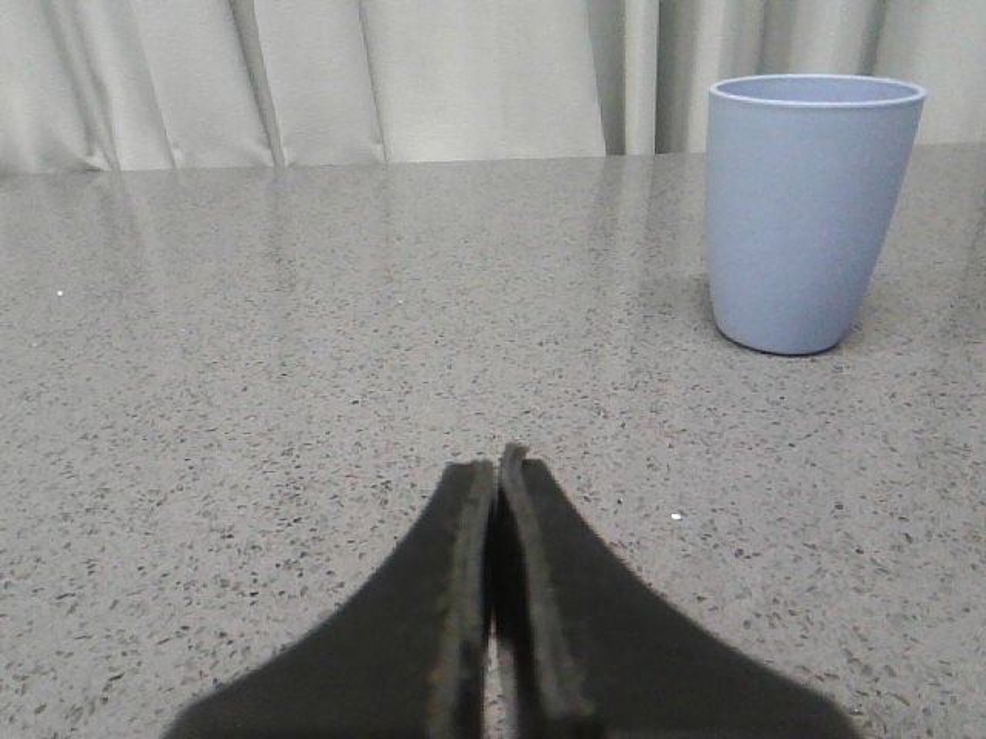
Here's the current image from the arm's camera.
Q1. Give me a length estimate for the blue cup at column 809, row 213. Answer in mm.
A1. 121 millimeters

Q2. Estimate how far from the lens the blue cup at column 809, row 213 is. Answer in mm.
A2. 282 millimeters

Q3. I'd like the distance from the camera to the speckled grey stone table at column 308, row 354. Answer in mm.
A3. 334 millimeters

Q4. Find the distance between the speckled grey stone table at column 308, row 354 and the blue cup at column 809, row 213. Answer in mm.
A4. 212 millimeters

